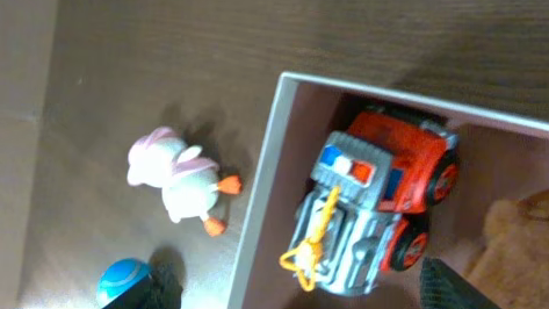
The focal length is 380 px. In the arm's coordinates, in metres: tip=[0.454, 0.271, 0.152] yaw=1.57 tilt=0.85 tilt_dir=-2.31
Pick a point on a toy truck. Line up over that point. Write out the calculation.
Toy truck: pixel (387, 162)
Where the gripper would land: (468, 228)
Gap right in the picture ≈ -0.017 m
Gap up in the picture ≈ 0.035 m
Picture right, in the arm's axes = (cos(yaw), sin(yaw)) = (cos(1.57), sin(1.57)) = (0.001, 1.000)
Picture up, in the arm's axes = (-sin(yaw), cos(yaw)) = (-1.000, 0.001)
Move = gap right · picture right + gap up · picture up = -0.017 · (0.001, 1.000) + 0.035 · (-1.000, 0.001) = (-0.035, -0.017) m
Goal = tip + move = (0.454, 0.271) + (-0.035, -0.017) = (0.419, 0.254) m
Distance to move = √((-0.035)² + (-0.017)²) = 0.039 m
Lined up before the move (within 0.02 m)? 0.039 ≥ 0.02, so no
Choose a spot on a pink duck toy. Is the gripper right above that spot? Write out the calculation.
Pink duck toy: pixel (170, 167)
Where the gripper would land: (468, 228)
Gap right in the picture ≈ -0.255 m
Gap up in the picture ≈ 0.039 m
Picture right, in the arm's axes = (cos(yaw), sin(yaw)) = (cos(1.57), sin(1.57)) = (0.001, 1.000)
Picture up, in the arm's axes = (-sin(yaw), cos(yaw)) = (-1.000, 0.001)
Move = gap right · picture right + gap up · picture up = -0.255 · (0.001, 1.000) + 0.039 · (-1.000, 0.001) = (-0.039, -0.255) m
Goal = tip + move = (0.454, 0.271) + (-0.039, -0.255) = (0.415, 0.016) m
Distance to move = √((-0.039)² + (-0.255)²) = 0.258 m
Lined up (within 0.02 m)? 0.258 ≥ 0.02, so no
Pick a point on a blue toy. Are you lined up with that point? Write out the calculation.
Blue toy: pixel (128, 271)
Where the gripper would land: (468, 228)
Gap right in the picture ≈ -0.332 m
Gap up in the picture ≈ -0.070 m
Picture right, in the arm's axes = (cos(yaw), sin(yaw)) = (cos(1.57), sin(1.57)) = (0.001, 1.000)
Picture up, in the arm's axes = (-sin(yaw), cos(yaw)) = (-1.000, 0.001)
Move = gap right · picture right + gap up · picture up = -0.332 · (0.001, 1.000) + (-0.070) · (-1.000, 0.001) = (0.070, -0.332) m
Goal = tip + move = (0.454, 0.271) + (0.070, -0.332) = (0.524, -0.061) m
Distance to move = √(0.070² + (-0.332)²) = 0.339 m
Lined up (within 0.02 m)? 0.339 ≥ 0.02, so no
